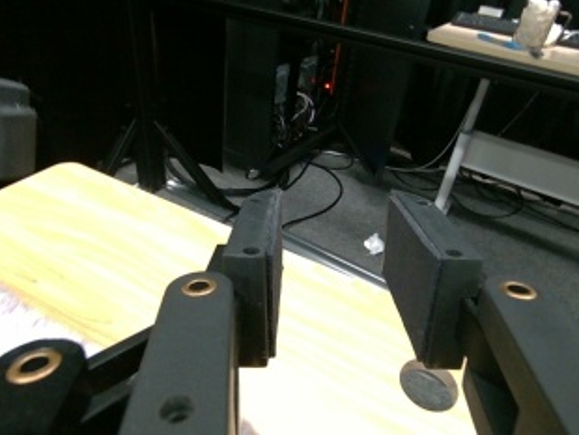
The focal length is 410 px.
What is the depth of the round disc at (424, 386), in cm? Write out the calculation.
Physical size ≈ 4.8 cm
Endpoints: (400, 377), (456, 398)
Apparent size = √((456 - 400)² + (398 - 377)²) = 60 px
Distance = focal length · physical size / apparent size = 410 · 4.8 / 60 = 32.8 cm
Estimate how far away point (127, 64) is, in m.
1.327
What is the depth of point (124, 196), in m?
0.534
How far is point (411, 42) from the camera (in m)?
0.919
